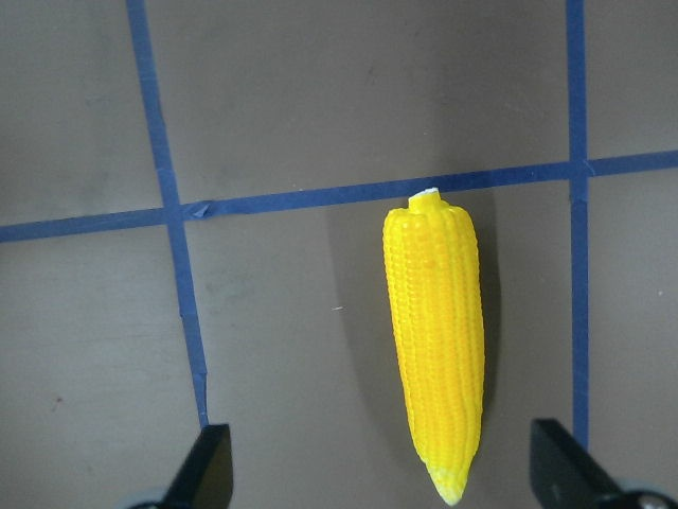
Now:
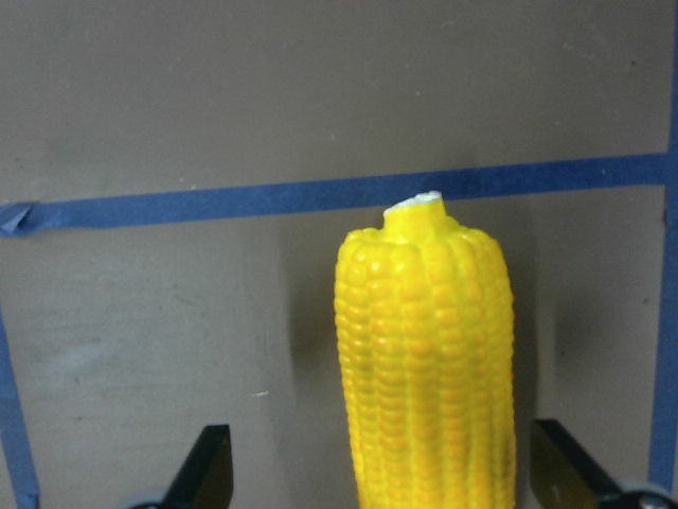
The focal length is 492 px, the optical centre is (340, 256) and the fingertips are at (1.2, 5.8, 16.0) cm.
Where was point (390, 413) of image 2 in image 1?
[414, 299]
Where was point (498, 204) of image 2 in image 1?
[472, 193]
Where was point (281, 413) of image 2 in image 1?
[349, 319]
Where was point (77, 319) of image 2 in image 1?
[233, 267]
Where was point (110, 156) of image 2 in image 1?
[255, 173]
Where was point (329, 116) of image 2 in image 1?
[376, 147]
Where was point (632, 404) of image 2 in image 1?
[558, 309]
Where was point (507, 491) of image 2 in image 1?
[478, 339]
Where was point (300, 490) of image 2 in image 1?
[361, 367]
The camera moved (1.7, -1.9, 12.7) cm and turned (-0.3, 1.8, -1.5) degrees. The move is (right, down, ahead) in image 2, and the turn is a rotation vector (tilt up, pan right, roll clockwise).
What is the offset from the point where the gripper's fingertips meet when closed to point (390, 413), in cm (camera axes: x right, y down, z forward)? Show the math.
Match in image 1: (414, 299)
Lens distortion: small
Without the rotation = (414, 299) rotated by (0.3, -1.8, 1.5) degrees = (397, 298)
Shift in y = 298 - 413 = -115 px
Pixels from centre = 298 - 256 = 42 px
Depth = (focal length × move down - pixels from centre × move ahead) / shift = (492 × (-1.9) - 42 × 12.7) / (-115) = (-934.8 - 533.4) / (-115) = -1468.2 / (-115) = 12.8 cm
Right of the camera = (x - centre x) × depth / focal length = (390 - 340) × 12.8 / 492 = 1.3 cm
Down from the camera = (y - centre y) × depth / focal length = (413 - 256) × 12.8 / 492 = 4.1 cm
Offset = (right, down, depth) - fingertips = (1.3, 4.1, 12.8) - (1.2, 5.8, 16.0) = (0.1, -1.7, -3.2) cm
If I closed now, would that point be between the fingertips? no
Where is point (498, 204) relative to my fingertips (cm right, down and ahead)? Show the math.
Match in image 1: (472, 193)
Lens distortion: small
Without the rotation = (472, 193) rotated by (0.3, -1.8, 1.5) degrees = (457, 194)
Shift in x = 457 - 498 = -41 px
Pixels from centre = 457 - 340 = 117 px
Depth = (focal length × move right - pixels from centre × move ahead) / shift = (492 × 1.7 - 117 × 12.7) / (-41) = (836.4 - 1485.9) / (-41) = -649.5 / (-41) = 15.8 cm
Right of the camera = (x - centre x) × depth / focal length = (498 - 340) × 15.8 / 492 = 5.1 cm
Down from the camera = (y - centre y) × depth / focal length = (204 - 256) × 15.8 / 492 = -1.7 cm
Offset = (right, down, depth) - fingertips = (5.1, -1.7, 15.8) - (1.2, 5.8, 16.0) = (3.9, -7.5, -0.2) cm
If I closed now, would that point be between the fingertips? no
